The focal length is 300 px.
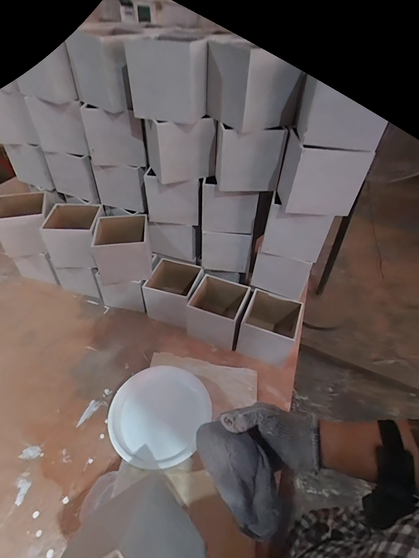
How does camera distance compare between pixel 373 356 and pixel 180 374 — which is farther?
pixel 373 356

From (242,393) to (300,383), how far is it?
0.828 metres

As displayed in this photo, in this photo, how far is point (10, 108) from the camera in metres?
0.651

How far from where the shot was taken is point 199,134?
54.1 centimetres

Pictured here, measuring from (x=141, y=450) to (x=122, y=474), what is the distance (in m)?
0.054

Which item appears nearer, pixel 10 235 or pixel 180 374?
pixel 180 374

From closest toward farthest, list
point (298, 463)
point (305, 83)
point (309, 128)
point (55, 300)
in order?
1. point (298, 463)
2. point (309, 128)
3. point (305, 83)
4. point (55, 300)

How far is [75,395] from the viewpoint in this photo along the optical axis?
0.593 meters

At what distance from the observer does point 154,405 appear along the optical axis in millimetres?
532

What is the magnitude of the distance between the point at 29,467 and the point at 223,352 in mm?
407

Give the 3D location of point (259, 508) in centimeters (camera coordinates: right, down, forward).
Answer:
(5.6, 25.4, 33.0)

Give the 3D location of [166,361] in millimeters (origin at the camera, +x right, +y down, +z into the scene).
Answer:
(-92, 176, 637)

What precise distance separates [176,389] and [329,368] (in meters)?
1.031

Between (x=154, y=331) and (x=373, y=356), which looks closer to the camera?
(x=154, y=331)

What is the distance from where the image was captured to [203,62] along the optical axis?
0.501 m

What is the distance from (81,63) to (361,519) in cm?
81.9

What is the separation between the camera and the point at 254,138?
20.15 inches

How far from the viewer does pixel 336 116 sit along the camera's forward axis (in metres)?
0.341

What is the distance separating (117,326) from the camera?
72.5cm

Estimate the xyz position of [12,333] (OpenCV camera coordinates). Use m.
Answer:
(-0.459, 0.126, 0.693)

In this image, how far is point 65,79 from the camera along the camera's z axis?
578 mm

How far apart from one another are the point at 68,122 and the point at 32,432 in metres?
0.619

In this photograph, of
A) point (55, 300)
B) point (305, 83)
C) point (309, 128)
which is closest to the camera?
point (309, 128)
